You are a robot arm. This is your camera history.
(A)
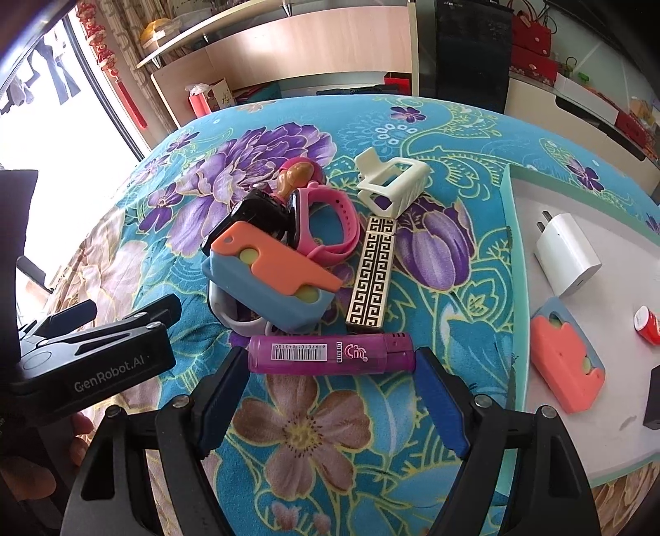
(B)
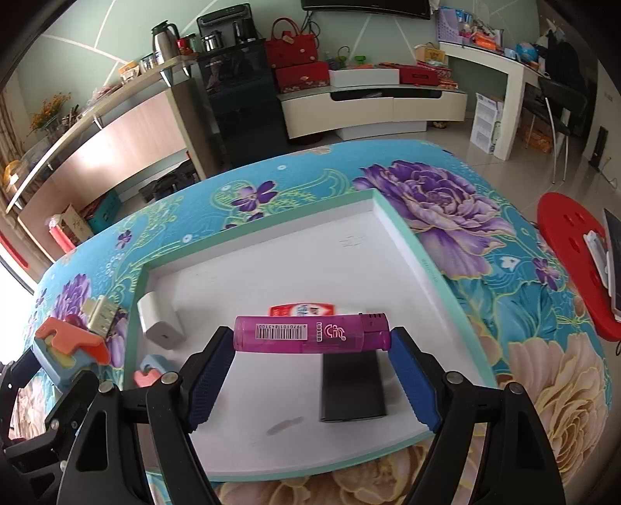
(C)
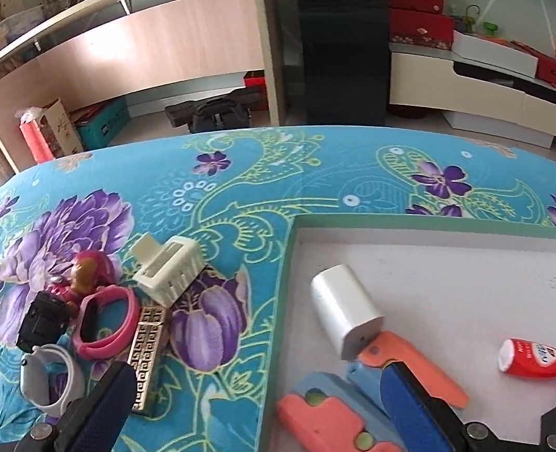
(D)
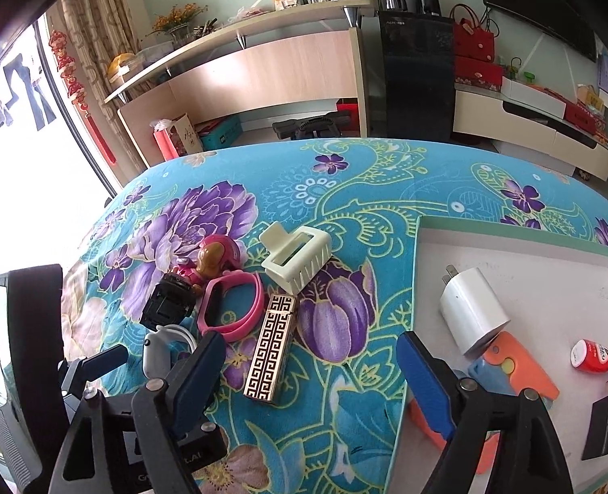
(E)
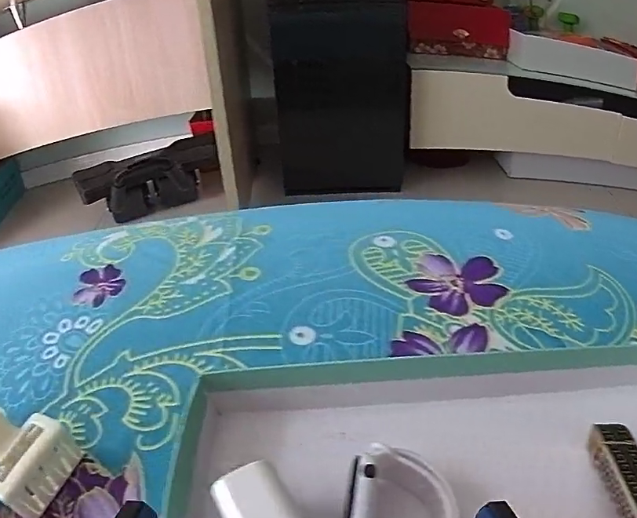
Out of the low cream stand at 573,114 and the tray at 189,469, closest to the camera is the tray.
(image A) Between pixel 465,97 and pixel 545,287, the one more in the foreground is pixel 545,287.
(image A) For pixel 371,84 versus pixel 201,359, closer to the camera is pixel 201,359.
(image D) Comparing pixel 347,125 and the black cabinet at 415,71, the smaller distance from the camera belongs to the black cabinet at 415,71.
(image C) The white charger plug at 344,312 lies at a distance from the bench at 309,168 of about 190 millimeters.
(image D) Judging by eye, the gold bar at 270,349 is 153 millimeters from the camera.
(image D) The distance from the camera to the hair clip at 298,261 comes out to 179 millimeters.
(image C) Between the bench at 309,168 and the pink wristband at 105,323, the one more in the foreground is the pink wristband.
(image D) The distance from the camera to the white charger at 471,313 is 112 millimeters.
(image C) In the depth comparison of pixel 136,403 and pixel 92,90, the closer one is pixel 136,403.
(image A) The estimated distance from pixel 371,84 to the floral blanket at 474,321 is 1574 millimeters.
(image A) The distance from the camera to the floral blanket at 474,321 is 132 millimeters.
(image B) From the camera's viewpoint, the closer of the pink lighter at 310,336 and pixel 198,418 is pixel 198,418.
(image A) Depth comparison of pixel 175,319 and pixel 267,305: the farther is pixel 175,319.
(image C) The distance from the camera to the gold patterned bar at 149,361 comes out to 181 millimeters.
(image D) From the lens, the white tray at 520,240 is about 159 millimeters away.
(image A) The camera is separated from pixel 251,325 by 133 millimeters.
